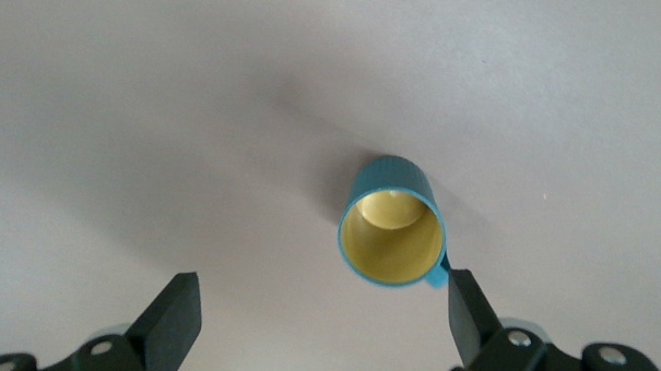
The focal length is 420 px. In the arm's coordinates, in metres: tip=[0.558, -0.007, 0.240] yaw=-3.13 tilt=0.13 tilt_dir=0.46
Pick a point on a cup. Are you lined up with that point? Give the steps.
Cup: pixel (392, 237)
Spot straight below the gripper: (367, 144)
Gap right in the image ~ 0.024 m
Gap up in the image ~ -0.080 m
Image right, in the arm's axes = (cos(yaw), sin(yaw)) = (cos(-3.13), sin(-3.13)) = (-1.000, -0.012)
Image up, in the arm's axes = (-sin(yaw), cos(yaw)) = (0.012, -1.000)
Move = gap right * image right + gap up * image up = 0.024 * (-1.000, -0.012) + (-0.080) * (0.012, -1.000) = (-0.025, 0.080) m
Goal = tip + move = (0.558, -0.007) + (-0.025, 0.080) = (0.533, 0.073) m
Length of the move = sqrt((-0.025)**2 + 0.080**2) = 0.084 m
Lined up (within 0.02 m)? 0.084 >= 0.02, so no
